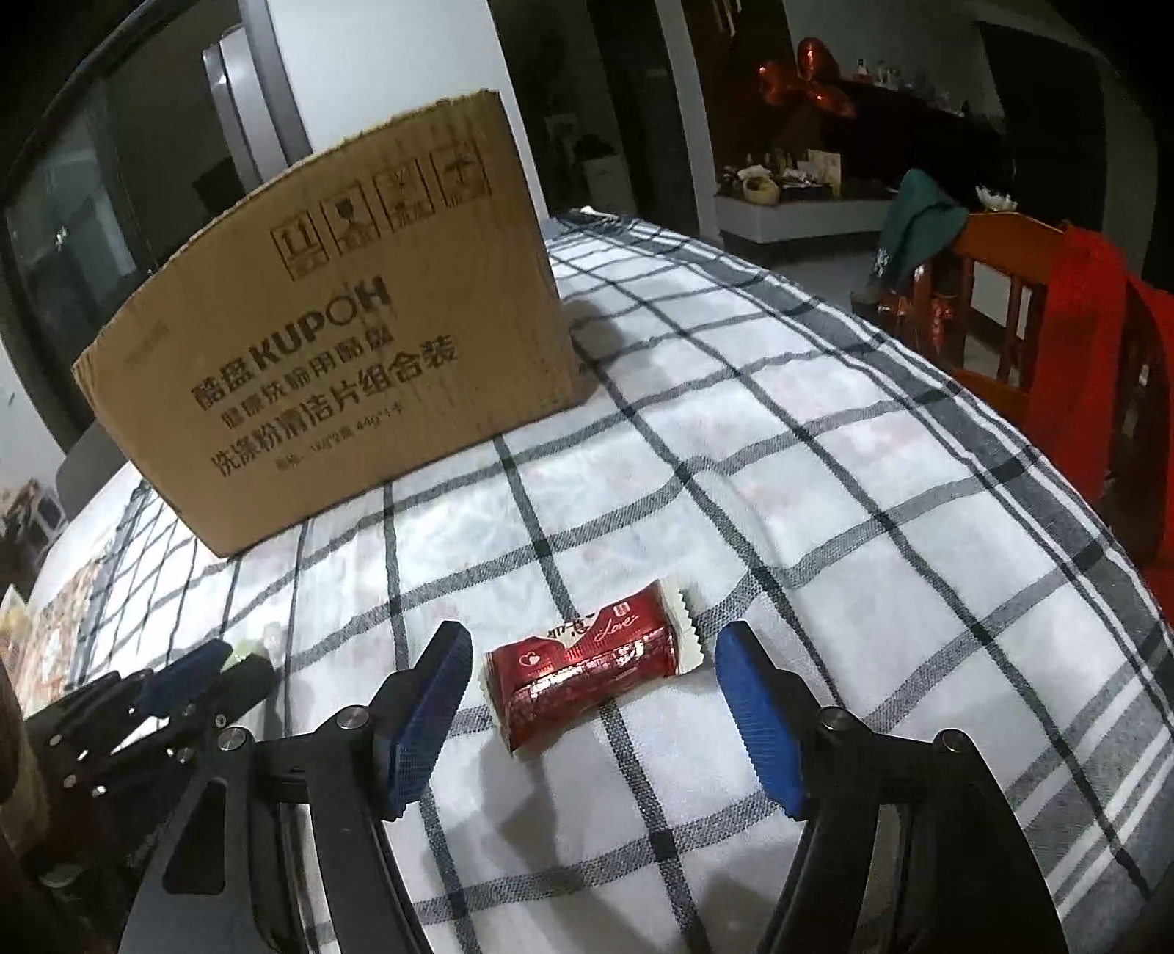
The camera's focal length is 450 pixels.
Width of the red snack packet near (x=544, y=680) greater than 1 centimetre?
Yes
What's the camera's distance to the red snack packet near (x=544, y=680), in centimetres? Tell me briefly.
The red snack packet near (x=544, y=680) sits about 11.1 centimetres away.
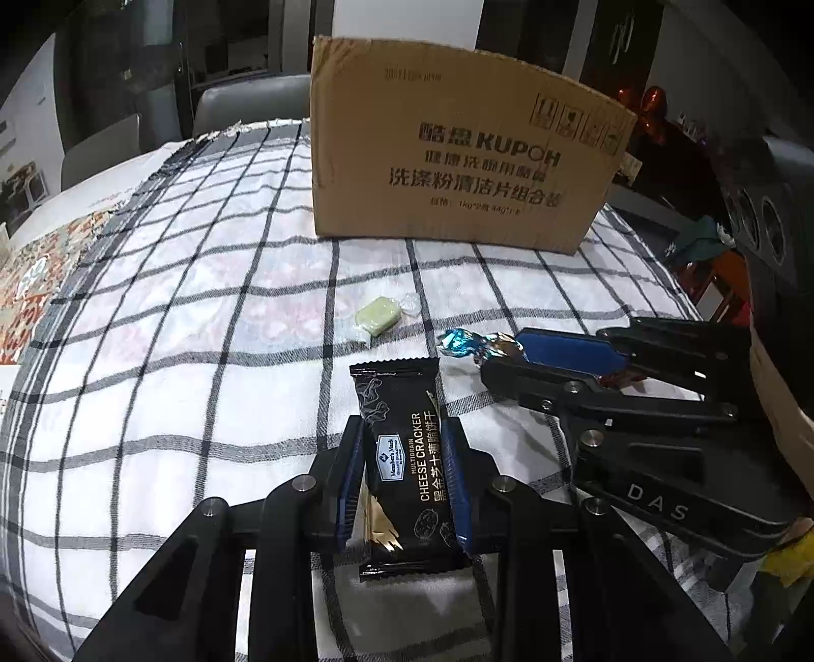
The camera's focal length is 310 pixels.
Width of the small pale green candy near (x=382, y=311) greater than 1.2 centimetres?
Yes
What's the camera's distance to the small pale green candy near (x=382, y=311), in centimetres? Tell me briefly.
The small pale green candy near (x=382, y=311) sits about 17.5 centimetres away.
